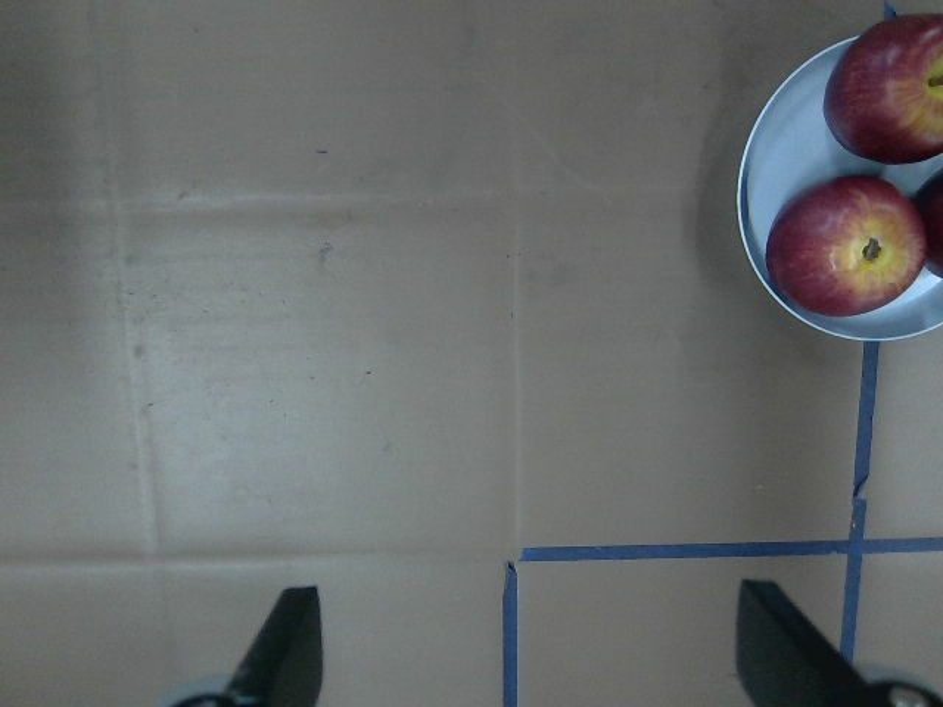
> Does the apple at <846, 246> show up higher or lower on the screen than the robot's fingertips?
higher
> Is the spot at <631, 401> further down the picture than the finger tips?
no
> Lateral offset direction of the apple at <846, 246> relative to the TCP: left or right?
right
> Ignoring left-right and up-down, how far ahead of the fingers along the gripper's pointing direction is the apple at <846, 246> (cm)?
21.8
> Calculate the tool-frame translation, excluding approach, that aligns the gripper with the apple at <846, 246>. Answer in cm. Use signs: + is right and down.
[18.5, -9.4]
